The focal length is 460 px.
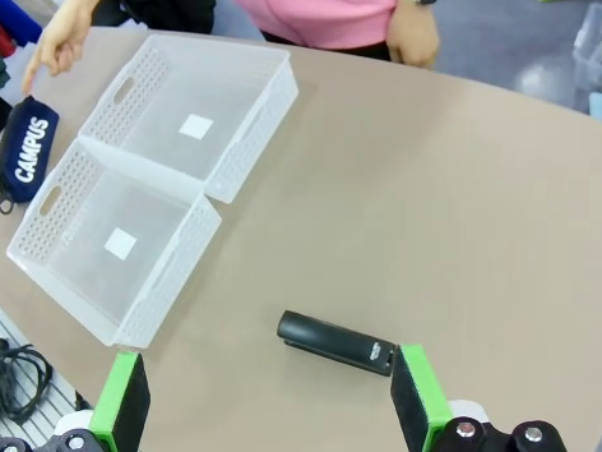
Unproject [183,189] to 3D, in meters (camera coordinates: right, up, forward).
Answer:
(-0.150, 0.047, 0.579)

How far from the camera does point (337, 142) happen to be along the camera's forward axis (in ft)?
1.900

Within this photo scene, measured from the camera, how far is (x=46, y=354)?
591 mm

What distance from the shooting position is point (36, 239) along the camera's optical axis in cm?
63.5

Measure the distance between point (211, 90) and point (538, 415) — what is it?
0.627 meters

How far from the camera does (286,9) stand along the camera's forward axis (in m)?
0.710

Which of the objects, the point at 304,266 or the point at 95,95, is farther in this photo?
the point at 95,95

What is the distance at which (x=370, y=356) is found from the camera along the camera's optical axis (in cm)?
41.8

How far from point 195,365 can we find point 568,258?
1.407 feet

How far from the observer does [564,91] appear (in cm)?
149.2

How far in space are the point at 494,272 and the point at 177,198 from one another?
410 mm

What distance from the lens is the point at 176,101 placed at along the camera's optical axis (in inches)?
28.10

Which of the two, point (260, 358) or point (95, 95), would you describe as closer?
point (260, 358)

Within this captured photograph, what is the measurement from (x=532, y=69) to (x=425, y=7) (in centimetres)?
117.2

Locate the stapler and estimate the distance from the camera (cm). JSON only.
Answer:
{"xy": [338, 345], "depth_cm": 42.8}

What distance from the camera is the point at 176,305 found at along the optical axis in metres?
0.554

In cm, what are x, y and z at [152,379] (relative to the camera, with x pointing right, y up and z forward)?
(-17.8, -18.8, 52.2)

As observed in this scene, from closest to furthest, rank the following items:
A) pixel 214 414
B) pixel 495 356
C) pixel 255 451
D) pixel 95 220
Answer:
pixel 495 356, pixel 255 451, pixel 214 414, pixel 95 220
